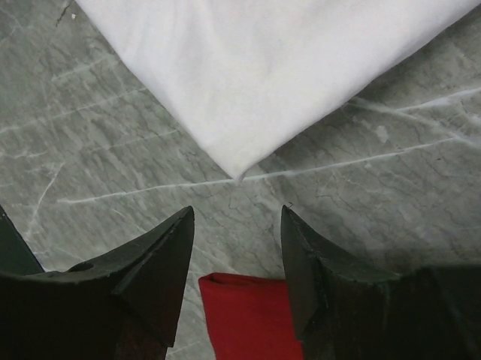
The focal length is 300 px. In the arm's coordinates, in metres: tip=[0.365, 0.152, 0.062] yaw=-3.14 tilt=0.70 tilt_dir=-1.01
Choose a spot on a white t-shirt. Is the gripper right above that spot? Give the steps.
White t-shirt: at (263, 67)
Spot straight below the gripper: (269, 187)
Offset right in the picture ≈ 0.009 m, ignoring height (the point only appears left of the landing spot because of the viewpoint)
Offset up in the picture ≈ 0.071 m
Picture right, in the arm's axes = (cos(yaw), sin(yaw)) = (cos(-3.14), sin(-3.14)) = (-1.000, -0.002)
Picture up, in the arm's axes = (-sin(yaw), cos(yaw)) = (0.002, -1.000)
Move = offset right × picture right + offset up × picture up = 0.009 × (-1.000, -0.002) + 0.071 × (0.002, -1.000) = (-0.009, -0.071) m
Goal = tip + move = (0.365, 0.152) + (-0.009, -0.071) = (0.356, 0.081) m
Length of the move = √((-0.009)² + (-0.071)²) = 0.072 m
Lined up (within 0.02 m)? 0.072 ≥ 0.02, so no
